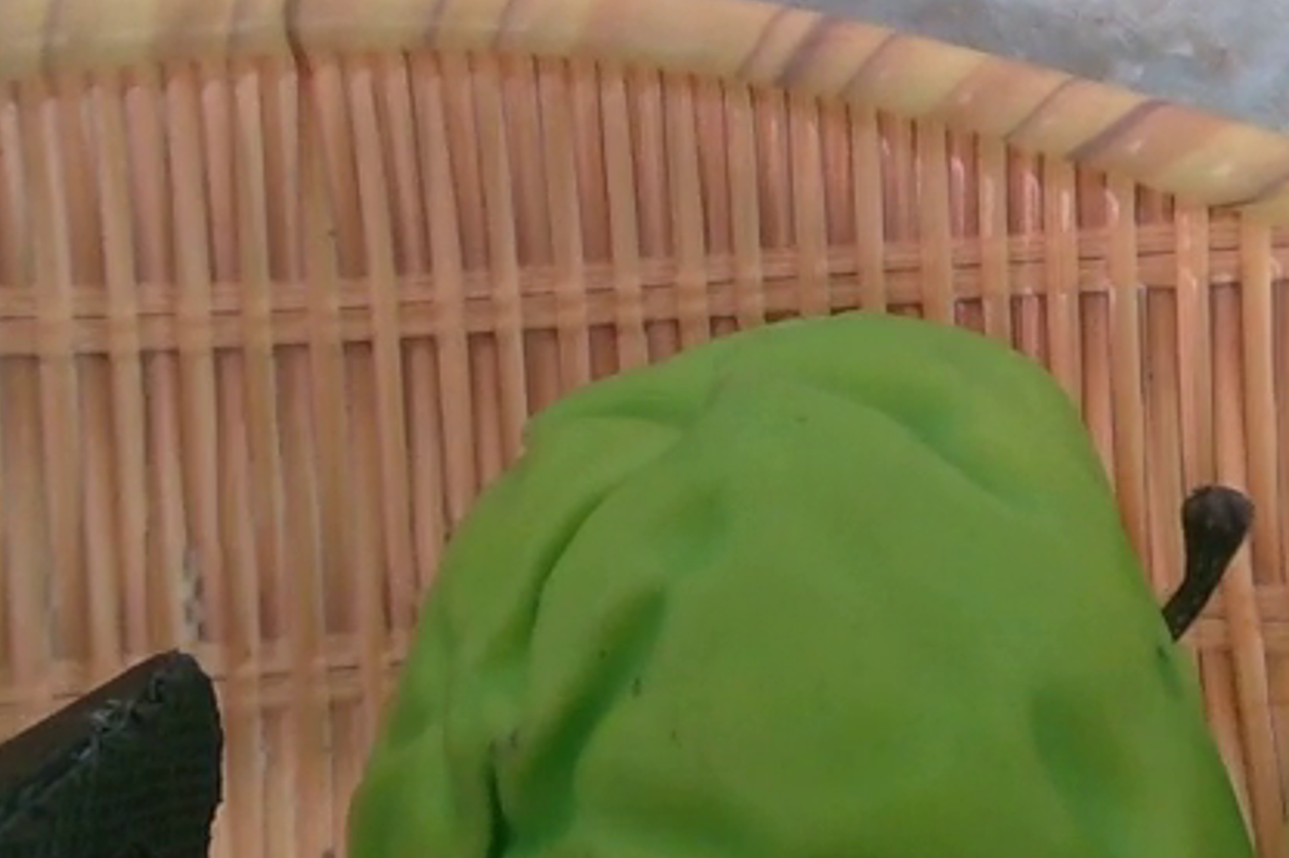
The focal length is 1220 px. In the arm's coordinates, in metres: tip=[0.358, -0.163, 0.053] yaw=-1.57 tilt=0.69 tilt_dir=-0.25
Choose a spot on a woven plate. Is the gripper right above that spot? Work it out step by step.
Woven plate: pixel (128, 326)
Going straight down, the gripper lands at: (760, 717)
Offset right in the image ~ -0.059 m
Offset up in the image ~ 0.035 m
Image right, in the arm's axes = (cos(yaw), sin(yaw)) = (cos(-1.57), sin(-1.57)) = (0.001, -1.000)
Image up, in the arm's axes = (-sin(yaw), cos(yaw)) = (1.000, 0.001)
Move = offset right * image right + offset up * image up = -0.059 * (0.001, -1.000) + 0.035 * (1.000, 0.001) = (0.035, 0.059) m
Target = tip + move = (0.358, -0.163) + (0.035, 0.059) = (0.393, -0.104) m
Distance to move = sqrt(0.035**2 + 0.059**2) = 0.069 m
Lined up (within 0.02 m)? 0.069 >= 0.02, so no
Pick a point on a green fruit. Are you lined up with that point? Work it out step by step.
Green fruit: pixel (810, 698)
Going straight down, the gripper lands at: (760, 717)
Offset right in the image ~ -0.002 m
Offset up in the image ~ 0.005 m
Image right, in the arm's axes = (cos(yaw), sin(yaw)) = (cos(-1.57), sin(-1.57)) = (0.001, -1.000)
Image up, in the arm's axes = (-sin(yaw), cos(yaw)) = (1.000, 0.001)
Move = offset right * image right + offset up * image up = -0.002 * (0.001, -1.000) + 0.005 * (1.000, 0.001) = (0.005, 0.002) m
Target = tip + move = (0.358, -0.163) + (0.005, 0.002) = (0.363, -0.161) m
Distance to move = sqrt(0.005**2 + 0.002**2) = 0.005 m
Lined up (within 0.02 m)? 0.005 < 0.02, so yes
